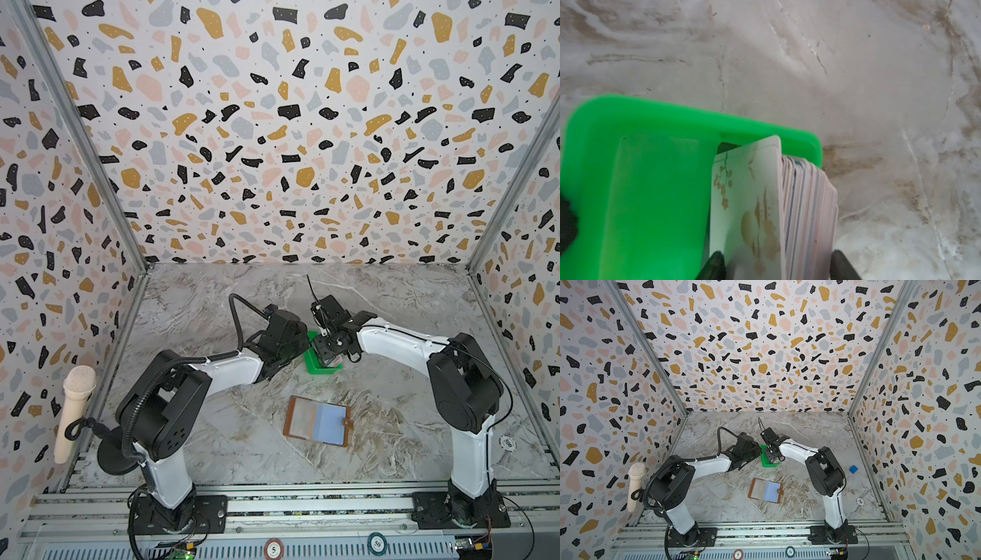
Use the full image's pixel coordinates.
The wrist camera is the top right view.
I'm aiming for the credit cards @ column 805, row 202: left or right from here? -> right
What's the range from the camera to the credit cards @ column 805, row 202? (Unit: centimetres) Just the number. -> 8.2
